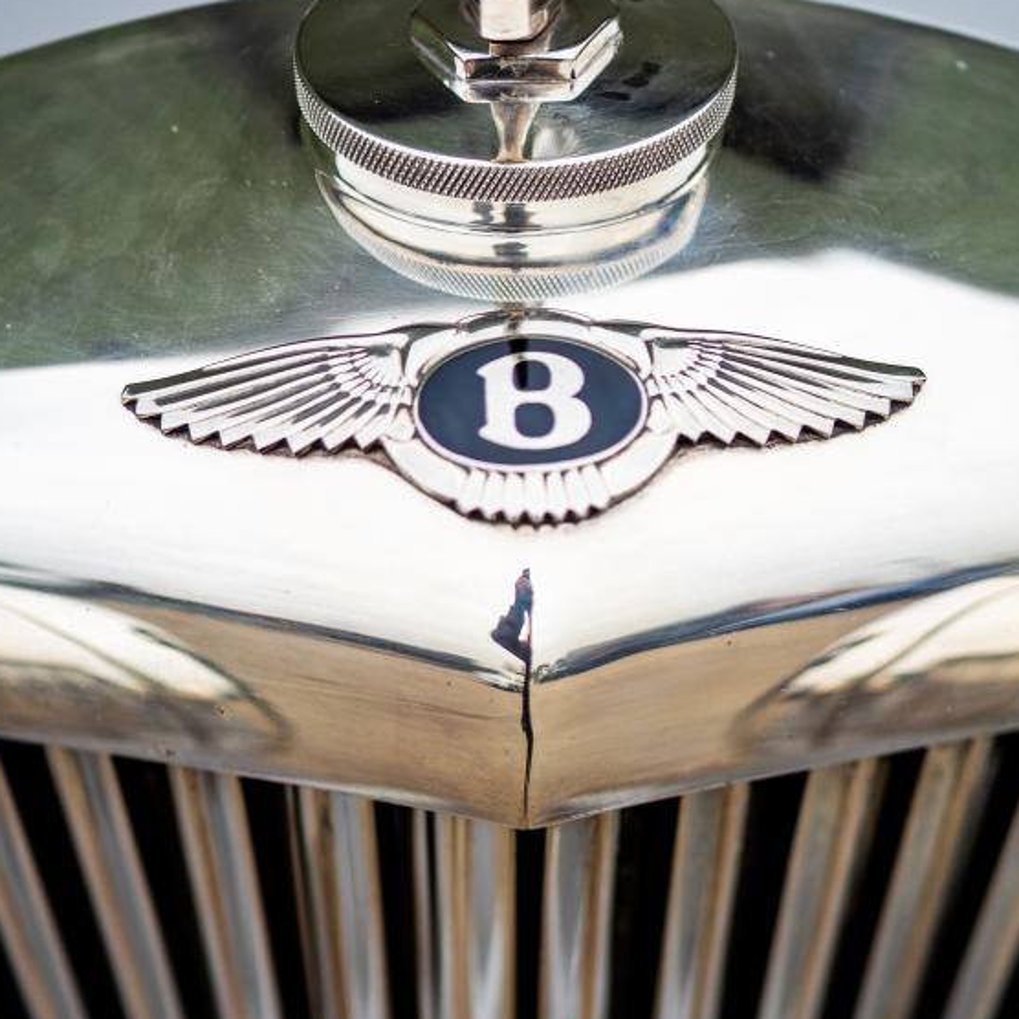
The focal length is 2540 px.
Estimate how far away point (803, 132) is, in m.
0.484
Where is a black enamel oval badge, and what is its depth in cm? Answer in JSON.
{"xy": [530, 404], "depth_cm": 43.3}
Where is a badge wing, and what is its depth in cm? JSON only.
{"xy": [292, 394], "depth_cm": 43.8}
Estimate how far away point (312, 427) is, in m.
0.435
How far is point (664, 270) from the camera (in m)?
0.453
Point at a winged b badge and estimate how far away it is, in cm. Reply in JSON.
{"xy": [525, 405], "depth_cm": 43.3}
